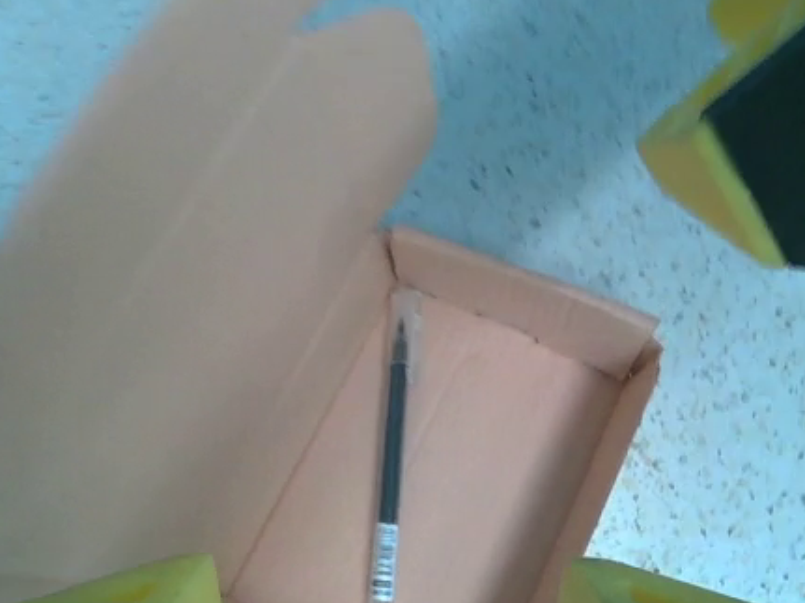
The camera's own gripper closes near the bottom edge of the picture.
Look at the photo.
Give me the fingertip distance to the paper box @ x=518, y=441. 18.9 cm
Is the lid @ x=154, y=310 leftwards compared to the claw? Yes
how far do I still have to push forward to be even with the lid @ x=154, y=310 8.2 cm
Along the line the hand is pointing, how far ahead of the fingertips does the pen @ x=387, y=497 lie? 14.4 cm
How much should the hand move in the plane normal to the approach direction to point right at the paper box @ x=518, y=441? Right 4.9 cm / down 9.0 cm
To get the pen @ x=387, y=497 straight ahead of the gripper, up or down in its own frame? Down
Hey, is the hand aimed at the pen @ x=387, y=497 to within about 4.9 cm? No
